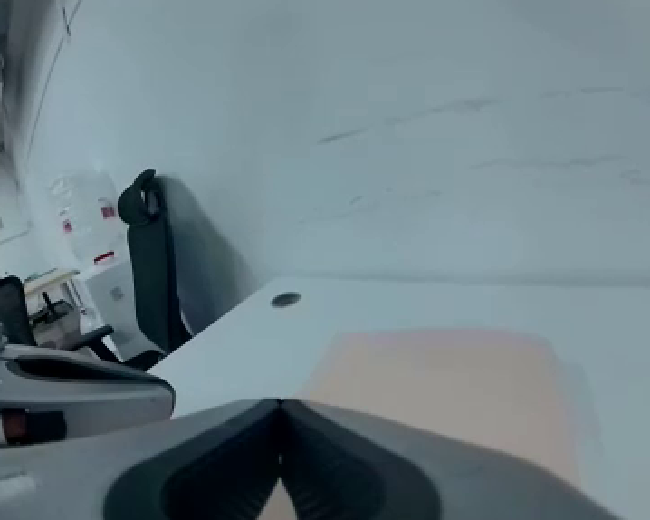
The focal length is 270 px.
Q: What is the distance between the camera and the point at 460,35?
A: ~14.1in
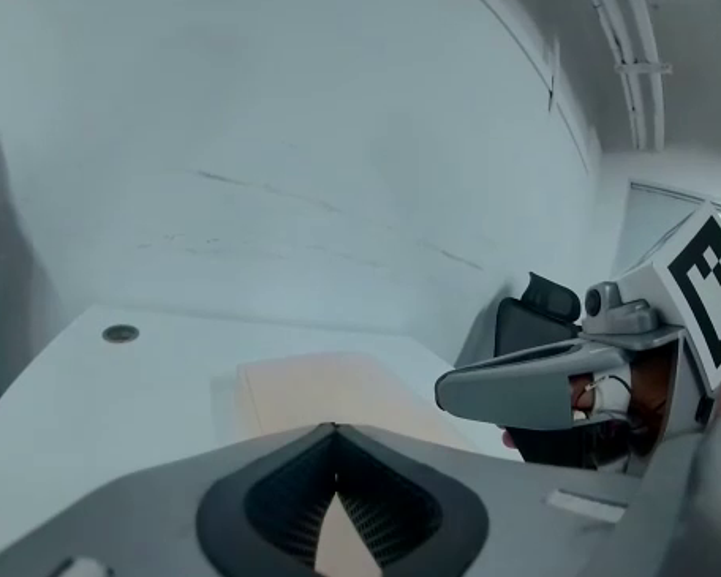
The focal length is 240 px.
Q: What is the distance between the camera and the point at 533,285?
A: ~38.9in
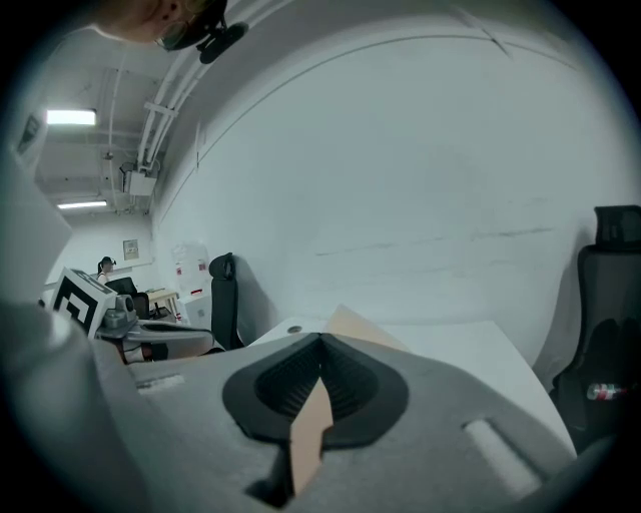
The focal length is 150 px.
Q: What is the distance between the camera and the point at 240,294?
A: ~38.7in
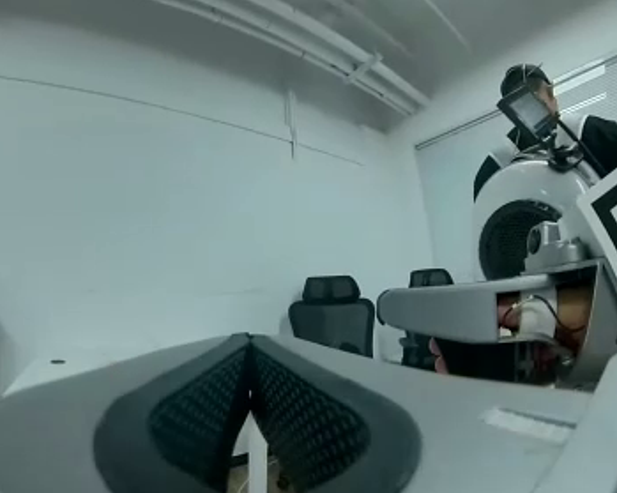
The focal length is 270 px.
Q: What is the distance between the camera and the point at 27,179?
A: ~31.8in
